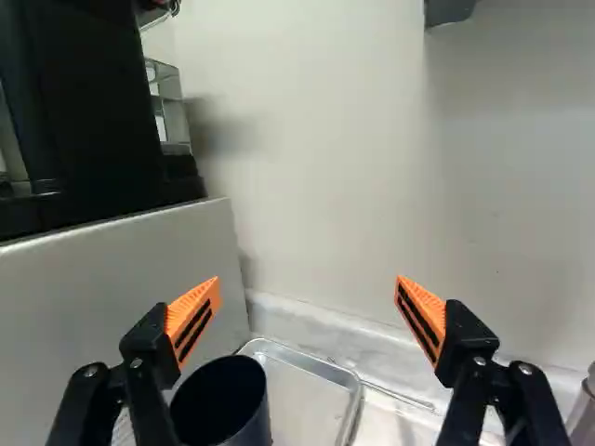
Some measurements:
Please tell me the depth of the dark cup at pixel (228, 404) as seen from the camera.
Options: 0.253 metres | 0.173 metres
0.253 metres
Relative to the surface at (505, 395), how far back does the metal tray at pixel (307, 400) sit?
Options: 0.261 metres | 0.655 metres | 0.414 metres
0.261 metres
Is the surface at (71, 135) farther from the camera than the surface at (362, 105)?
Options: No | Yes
No
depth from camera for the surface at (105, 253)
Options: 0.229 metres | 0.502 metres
0.229 metres
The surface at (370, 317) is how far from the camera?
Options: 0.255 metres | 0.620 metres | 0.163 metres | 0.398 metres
0.398 metres
